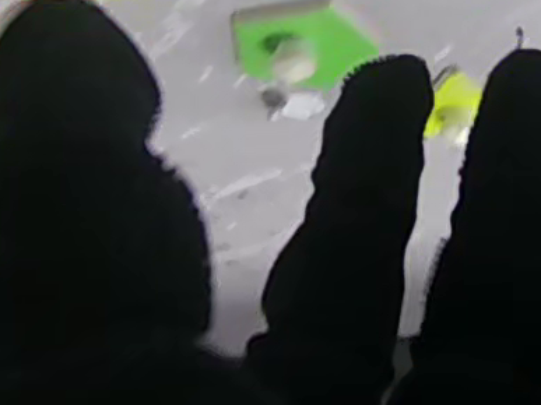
- Find the depth of pixel (x=148, y=21).
Options: 20.9 cm | 35.0 cm
- 20.9 cm
- Give me the direct distance from pixel (x=232, y=292) to pixel (x=322, y=62).
Options: 26.3 cm | 12.0 cm | 5.5 cm | 2.5 cm
- 26.3 cm
- Pixel (x=322, y=62) is how far from the camera?
Options: 56.4 cm | 35.6 cm | 22.5 cm
- 22.5 cm
